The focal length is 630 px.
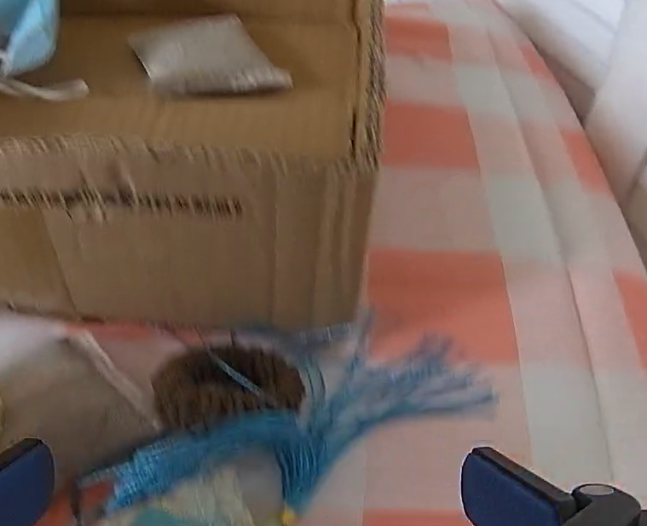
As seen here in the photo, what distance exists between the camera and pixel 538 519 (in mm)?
98

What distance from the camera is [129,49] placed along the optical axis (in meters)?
0.350

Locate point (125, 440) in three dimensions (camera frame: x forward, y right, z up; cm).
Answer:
(17.7, -5.8, -5.2)

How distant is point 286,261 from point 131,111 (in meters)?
0.147

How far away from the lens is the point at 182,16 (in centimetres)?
38.5

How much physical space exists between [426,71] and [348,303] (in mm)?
216

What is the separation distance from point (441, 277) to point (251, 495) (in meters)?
0.117

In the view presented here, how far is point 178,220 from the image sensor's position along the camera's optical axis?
0.182 metres

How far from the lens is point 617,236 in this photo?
283 mm

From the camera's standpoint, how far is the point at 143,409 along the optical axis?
185 millimetres

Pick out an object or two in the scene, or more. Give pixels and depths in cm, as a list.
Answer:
- blue tassel (282, 434): 18.0 cm

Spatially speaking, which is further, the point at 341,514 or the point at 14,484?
the point at 341,514

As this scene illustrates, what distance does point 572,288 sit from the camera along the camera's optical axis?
10.03 inches

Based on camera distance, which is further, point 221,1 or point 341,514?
point 221,1

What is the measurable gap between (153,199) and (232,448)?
75 millimetres

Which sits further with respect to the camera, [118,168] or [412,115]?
[412,115]

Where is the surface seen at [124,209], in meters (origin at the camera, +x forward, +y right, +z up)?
(0.180, -0.058, 0.016)

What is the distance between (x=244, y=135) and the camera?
281 millimetres
